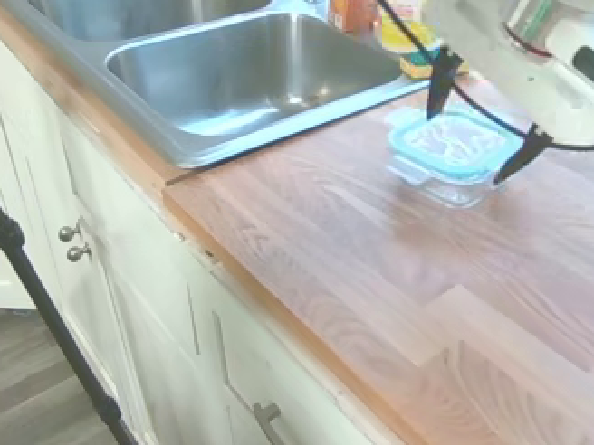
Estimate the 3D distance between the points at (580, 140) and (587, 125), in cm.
1.6
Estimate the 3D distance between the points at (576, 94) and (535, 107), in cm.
4.2
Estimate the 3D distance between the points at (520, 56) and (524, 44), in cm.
2.8
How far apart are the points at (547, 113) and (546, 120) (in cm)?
0.7
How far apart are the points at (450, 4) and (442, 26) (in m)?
0.023
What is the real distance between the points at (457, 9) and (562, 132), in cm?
13.9
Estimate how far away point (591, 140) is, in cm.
57.6
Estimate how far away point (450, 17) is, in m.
0.627
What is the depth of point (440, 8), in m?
0.629
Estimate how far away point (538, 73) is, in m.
0.591
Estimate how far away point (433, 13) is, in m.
0.638
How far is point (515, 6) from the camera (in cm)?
54.6
